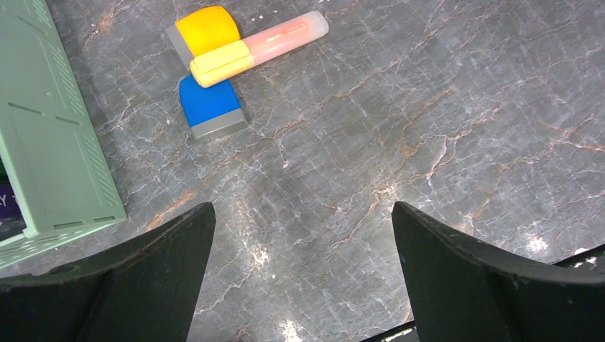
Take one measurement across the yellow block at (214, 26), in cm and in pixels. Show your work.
Physical size ≈ 4.2 cm
Opposite edges: (184, 38), (233, 19)
Size in the image = √((233 - 184)² + (38 - 19)²) = 53 px
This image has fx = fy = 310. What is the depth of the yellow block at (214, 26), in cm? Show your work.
Depth = focal length × physical size / size in the image = 310 × 4.2 / 53 = 24.6 cm
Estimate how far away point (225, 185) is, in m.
0.260
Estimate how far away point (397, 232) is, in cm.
14.3
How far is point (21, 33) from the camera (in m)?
0.219
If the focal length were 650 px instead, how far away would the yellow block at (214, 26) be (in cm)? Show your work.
Depth = focal length × physical size / size in the image = 650 × 4.2 / 53 = 51.5 cm
